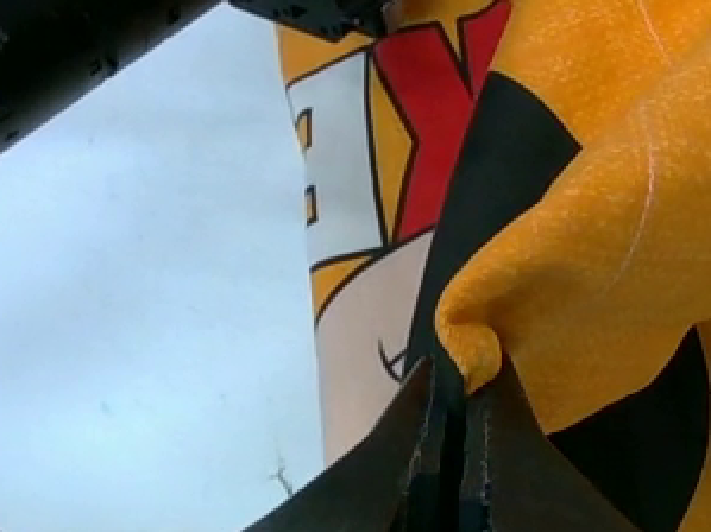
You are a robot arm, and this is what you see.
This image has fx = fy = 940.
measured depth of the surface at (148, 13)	0.22 m
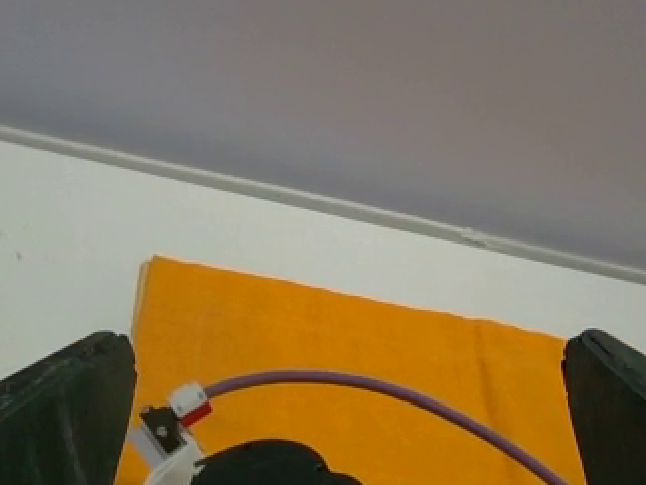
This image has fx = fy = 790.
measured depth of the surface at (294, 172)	0.78 m
